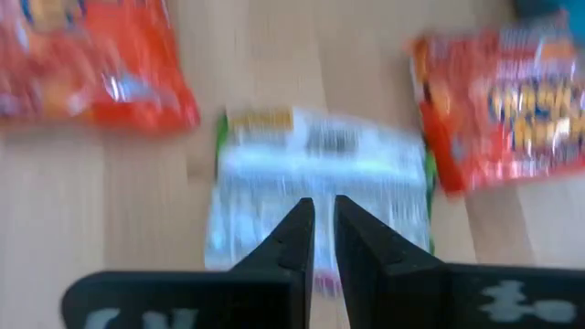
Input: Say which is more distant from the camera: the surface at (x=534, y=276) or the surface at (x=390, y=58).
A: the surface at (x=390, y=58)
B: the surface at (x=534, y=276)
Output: A: the surface at (x=390, y=58)
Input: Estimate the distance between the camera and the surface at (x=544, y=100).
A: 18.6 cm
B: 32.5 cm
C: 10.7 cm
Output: A: 18.6 cm
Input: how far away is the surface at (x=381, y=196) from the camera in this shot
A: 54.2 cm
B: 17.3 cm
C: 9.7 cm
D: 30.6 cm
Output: B: 17.3 cm
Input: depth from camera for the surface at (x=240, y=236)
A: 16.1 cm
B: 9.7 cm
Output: A: 16.1 cm
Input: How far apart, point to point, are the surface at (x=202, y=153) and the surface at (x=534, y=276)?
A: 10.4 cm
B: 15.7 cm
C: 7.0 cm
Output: B: 15.7 cm
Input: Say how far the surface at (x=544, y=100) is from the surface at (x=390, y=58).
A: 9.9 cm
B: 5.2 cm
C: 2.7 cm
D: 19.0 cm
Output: A: 9.9 cm
